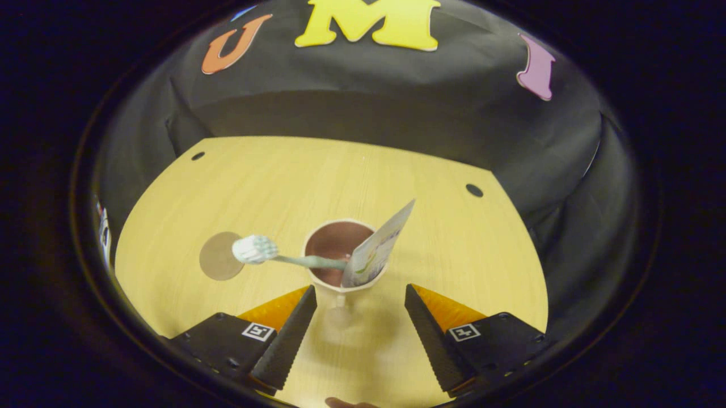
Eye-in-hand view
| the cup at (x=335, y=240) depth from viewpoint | 206 millimeters |
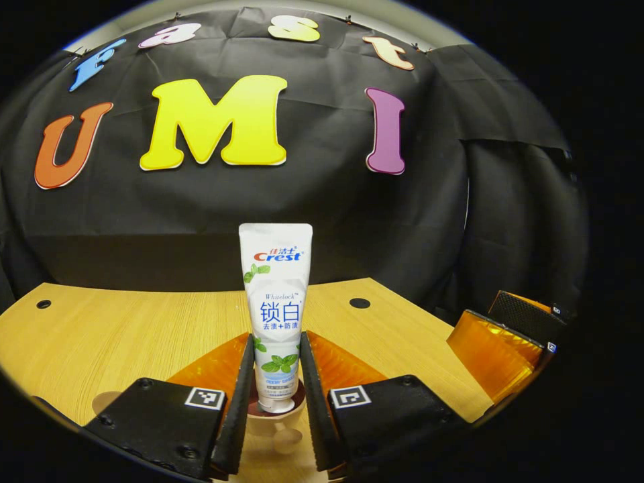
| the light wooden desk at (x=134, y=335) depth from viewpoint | 226 millimeters |
